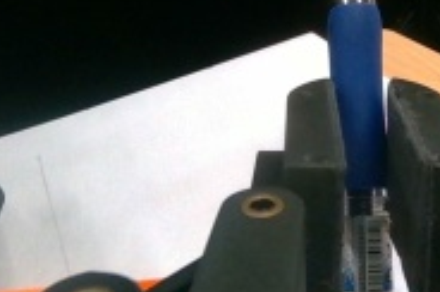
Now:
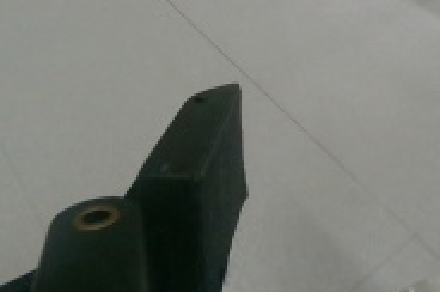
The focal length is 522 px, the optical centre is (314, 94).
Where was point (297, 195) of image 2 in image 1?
out of view
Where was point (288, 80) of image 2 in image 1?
out of view
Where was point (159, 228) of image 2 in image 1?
on the gripper
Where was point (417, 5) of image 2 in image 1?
out of view
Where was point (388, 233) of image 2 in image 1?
out of view
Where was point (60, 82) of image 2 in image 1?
out of view
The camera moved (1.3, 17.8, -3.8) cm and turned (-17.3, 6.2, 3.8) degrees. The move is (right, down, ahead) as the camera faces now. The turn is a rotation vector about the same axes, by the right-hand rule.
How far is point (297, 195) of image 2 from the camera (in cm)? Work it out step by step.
Same point in image 1: out of view, so can't triangulate
Depth by eye ~ 17.7 cm
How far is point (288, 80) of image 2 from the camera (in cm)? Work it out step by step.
Same point in image 1: out of view, so can't triangulate
Depth by eye ~ 21.3 cm
